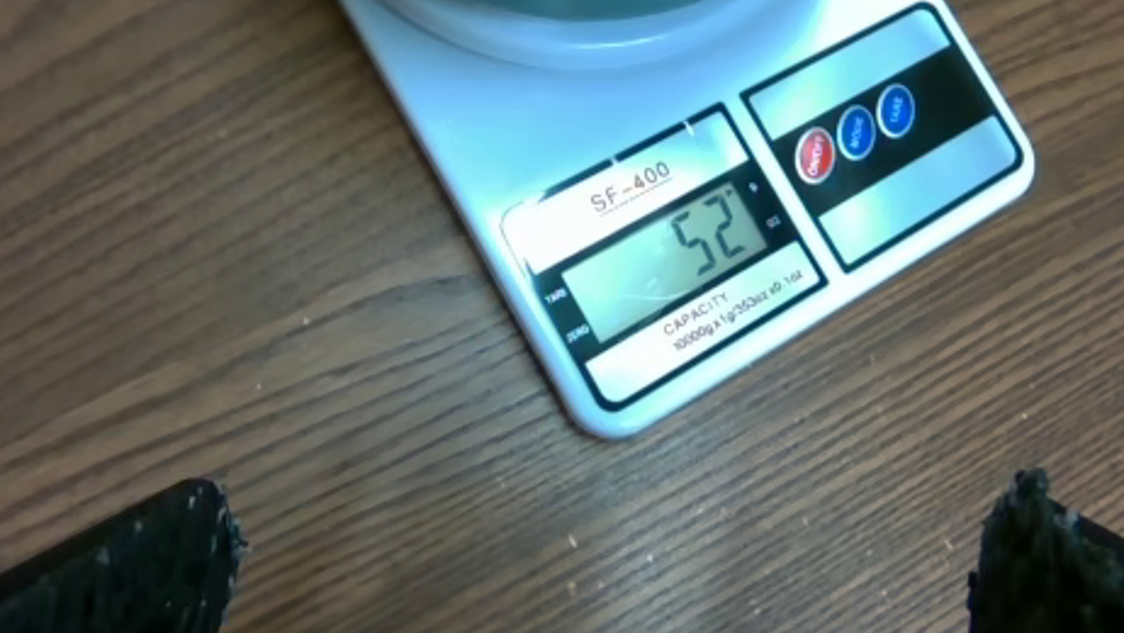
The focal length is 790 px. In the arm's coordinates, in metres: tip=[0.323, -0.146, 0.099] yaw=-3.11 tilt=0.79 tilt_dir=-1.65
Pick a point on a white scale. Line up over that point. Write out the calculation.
White scale: pixel (711, 159)
Spot straight below the gripper: (569, 521)
Error right in the image ~ 0.033 m
Error up in the image ~ 0.090 m
Image right, in the arm's axes = (cos(yaw), sin(yaw)) = (cos(-3.11), sin(-3.11)) = (-1.000, -0.032)
Image up, in the arm's axes = (-sin(yaw), cos(yaw)) = (0.032, -1.000)
Move = error right * image right + error up * image up = 0.033 * (-1.000, -0.032) + 0.090 * (0.032, -1.000) = (-0.030, -0.091) m
New position = tip + move = (0.323, -0.146) + (-0.030, -0.091) = (0.293, -0.237) m
Distance to move = sqrt((-0.030)**2 + (-0.091)**2) = 0.096 m
Lined up before moving (within 0.02 m)? 0.096 >= 0.02, so no
